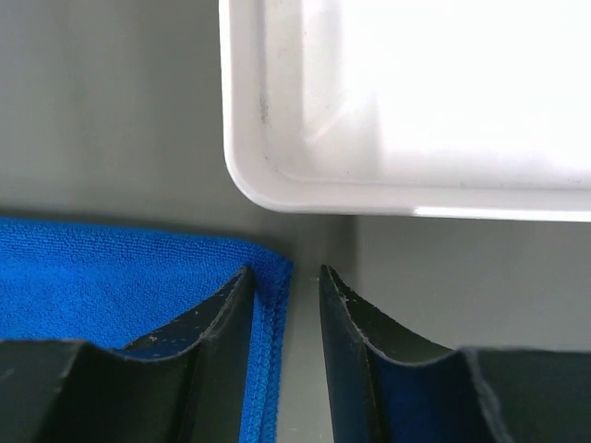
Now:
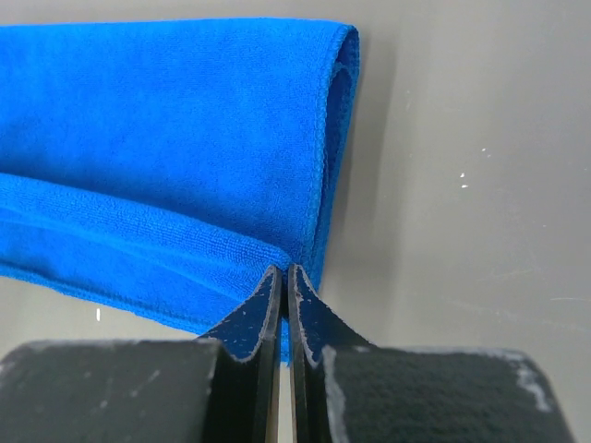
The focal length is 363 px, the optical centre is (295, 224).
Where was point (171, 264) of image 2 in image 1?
out of view
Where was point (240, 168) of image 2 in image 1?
out of view
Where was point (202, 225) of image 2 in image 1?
out of view
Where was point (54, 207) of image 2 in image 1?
out of view
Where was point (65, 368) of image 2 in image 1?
on the gripper
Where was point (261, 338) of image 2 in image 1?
on the gripper
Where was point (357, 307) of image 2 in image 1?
out of view
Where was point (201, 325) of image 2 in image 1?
out of view
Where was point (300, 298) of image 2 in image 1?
on the gripper
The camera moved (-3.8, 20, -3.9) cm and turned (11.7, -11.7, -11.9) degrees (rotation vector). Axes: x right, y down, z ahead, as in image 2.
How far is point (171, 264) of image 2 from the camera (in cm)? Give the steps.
Same point in image 1: out of view, so can't triangulate
Estimated depth ≈ 17.9 cm
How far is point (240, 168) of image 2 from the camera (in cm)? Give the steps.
Same point in image 1: out of view, so can't triangulate
Estimated depth ≈ 18.0 cm
